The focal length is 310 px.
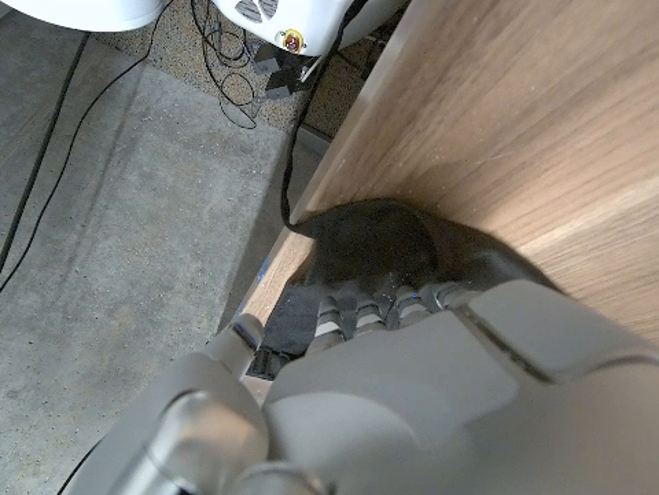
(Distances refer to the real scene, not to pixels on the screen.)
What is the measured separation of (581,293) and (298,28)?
0.59 meters

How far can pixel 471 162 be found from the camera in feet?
0.41

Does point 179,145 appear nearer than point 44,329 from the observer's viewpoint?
No

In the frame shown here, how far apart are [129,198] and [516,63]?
37.95 inches

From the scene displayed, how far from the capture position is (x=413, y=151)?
0.13 metres

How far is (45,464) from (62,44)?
1058 millimetres

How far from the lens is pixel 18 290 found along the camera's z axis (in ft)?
2.16

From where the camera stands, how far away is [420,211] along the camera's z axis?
0.14 meters

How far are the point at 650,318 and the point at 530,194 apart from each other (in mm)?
155

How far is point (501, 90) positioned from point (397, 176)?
0.05 meters

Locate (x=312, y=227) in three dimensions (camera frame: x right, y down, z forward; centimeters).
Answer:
(-0.9, -0.9, 15.1)

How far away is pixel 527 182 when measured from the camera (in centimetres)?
13.1

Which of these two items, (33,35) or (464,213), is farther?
(33,35)

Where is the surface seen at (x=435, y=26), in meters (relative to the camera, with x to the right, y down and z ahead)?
(0.031, -0.059, 0.091)

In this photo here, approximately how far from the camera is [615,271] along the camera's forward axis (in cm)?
17.1

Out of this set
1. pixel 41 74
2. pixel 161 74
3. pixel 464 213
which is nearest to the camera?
pixel 464 213

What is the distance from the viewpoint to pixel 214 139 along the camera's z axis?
1027 millimetres

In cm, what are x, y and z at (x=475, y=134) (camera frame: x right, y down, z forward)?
(5.4, -3.9, 11.6)

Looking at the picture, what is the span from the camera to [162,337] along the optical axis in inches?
29.10

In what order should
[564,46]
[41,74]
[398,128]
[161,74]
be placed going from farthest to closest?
[161,74], [41,74], [398,128], [564,46]

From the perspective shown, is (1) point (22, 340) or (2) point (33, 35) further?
(2) point (33, 35)

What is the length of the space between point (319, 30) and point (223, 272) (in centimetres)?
59.5

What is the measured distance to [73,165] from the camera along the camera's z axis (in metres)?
0.81
